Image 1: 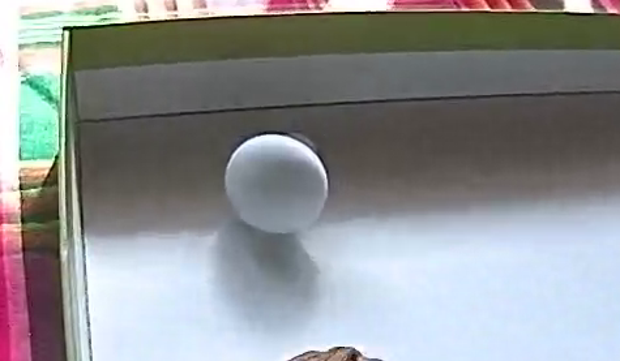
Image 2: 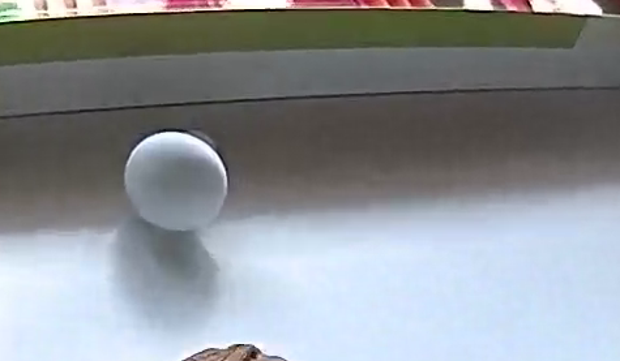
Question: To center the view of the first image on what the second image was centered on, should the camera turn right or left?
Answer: right

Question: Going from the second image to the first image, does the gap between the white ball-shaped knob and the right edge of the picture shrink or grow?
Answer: shrink

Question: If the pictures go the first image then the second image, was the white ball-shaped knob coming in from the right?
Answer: yes

